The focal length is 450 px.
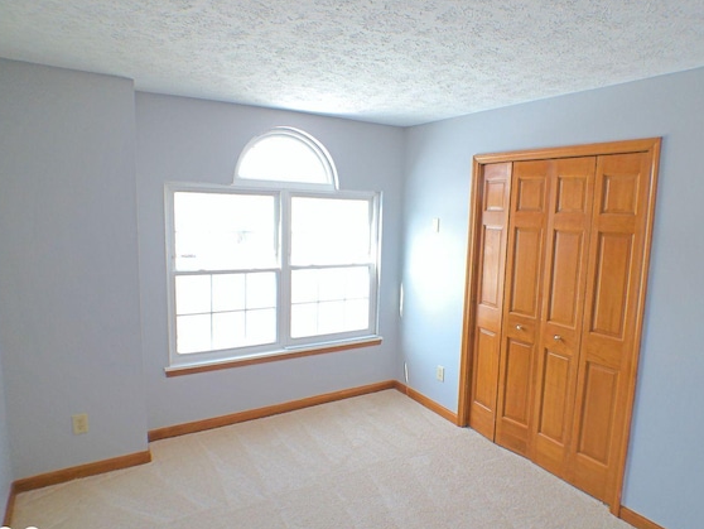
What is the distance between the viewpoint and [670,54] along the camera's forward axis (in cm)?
193

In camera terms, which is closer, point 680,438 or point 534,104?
point 680,438

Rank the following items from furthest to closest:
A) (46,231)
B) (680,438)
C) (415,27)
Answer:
(46,231) → (680,438) → (415,27)

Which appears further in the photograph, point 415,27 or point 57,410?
point 57,410

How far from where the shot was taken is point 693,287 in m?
2.12

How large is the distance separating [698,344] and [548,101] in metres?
1.61

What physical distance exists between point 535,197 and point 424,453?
187cm

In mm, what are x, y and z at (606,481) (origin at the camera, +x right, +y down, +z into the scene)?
(1463, 1248, 2526)

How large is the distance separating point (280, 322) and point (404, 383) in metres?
1.29

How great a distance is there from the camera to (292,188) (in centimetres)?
356

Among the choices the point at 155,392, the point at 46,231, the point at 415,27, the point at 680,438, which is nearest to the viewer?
the point at 415,27

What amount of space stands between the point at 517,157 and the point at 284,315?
2091mm

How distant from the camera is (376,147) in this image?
3882 millimetres

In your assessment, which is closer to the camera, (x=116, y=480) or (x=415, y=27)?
(x=415, y=27)

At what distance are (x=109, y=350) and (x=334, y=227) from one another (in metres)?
1.90

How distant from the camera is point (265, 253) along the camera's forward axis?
3.58 meters

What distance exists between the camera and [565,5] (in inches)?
60.6

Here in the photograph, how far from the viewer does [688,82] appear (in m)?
2.12

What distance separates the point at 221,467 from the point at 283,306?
49.2 inches

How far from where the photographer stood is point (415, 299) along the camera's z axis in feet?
13.0

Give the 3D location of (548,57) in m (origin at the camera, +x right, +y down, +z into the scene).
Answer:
(0.89, -0.94, 2.05)

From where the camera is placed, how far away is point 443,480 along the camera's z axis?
2775mm

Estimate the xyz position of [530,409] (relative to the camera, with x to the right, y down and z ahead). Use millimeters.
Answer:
(1201, 976, 2985)
